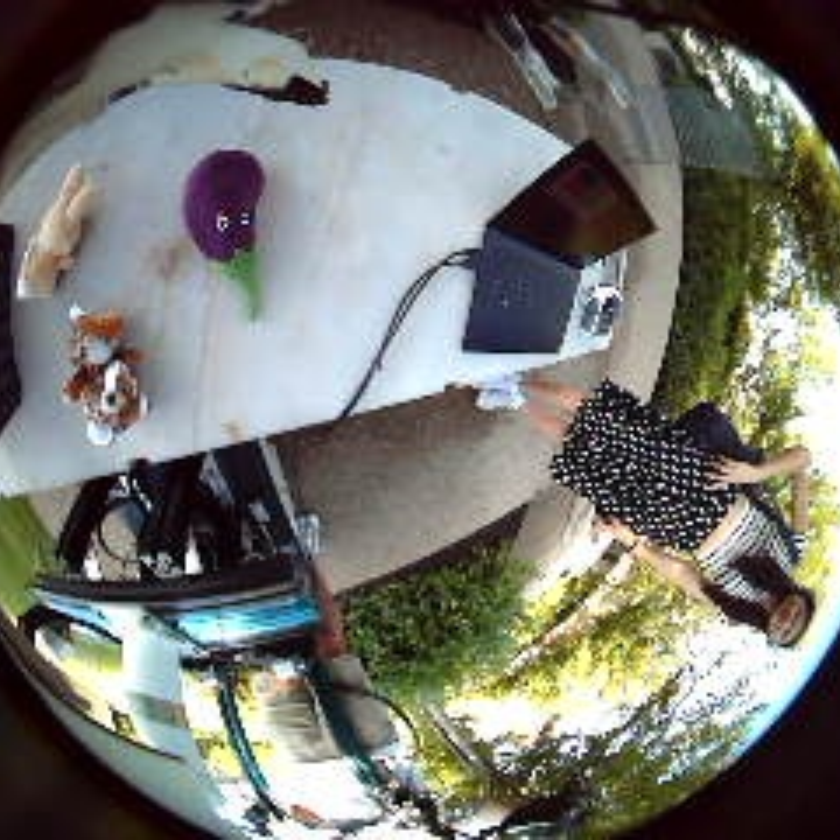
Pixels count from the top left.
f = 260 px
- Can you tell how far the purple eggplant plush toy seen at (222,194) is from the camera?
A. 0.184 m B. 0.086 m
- A. 0.184 m
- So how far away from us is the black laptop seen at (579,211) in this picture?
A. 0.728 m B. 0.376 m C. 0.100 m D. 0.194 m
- B. 0.376 m
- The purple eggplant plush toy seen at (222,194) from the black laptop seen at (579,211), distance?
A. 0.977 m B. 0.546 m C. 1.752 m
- B. 0.546 m
